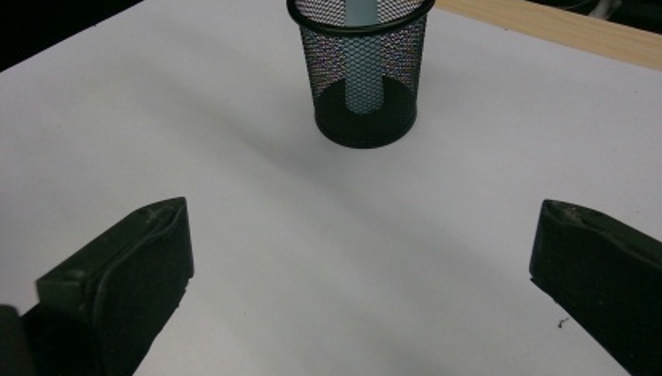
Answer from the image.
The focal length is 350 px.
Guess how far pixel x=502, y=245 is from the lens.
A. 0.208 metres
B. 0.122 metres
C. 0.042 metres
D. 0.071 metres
A
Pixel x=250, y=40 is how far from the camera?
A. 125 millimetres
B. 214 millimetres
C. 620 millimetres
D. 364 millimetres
D
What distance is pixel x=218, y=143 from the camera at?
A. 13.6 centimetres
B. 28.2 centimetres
B
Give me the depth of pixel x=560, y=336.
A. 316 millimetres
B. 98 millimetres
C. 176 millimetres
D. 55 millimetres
C
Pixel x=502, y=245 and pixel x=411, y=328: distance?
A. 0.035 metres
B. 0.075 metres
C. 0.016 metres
B
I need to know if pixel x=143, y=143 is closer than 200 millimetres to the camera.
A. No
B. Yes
A
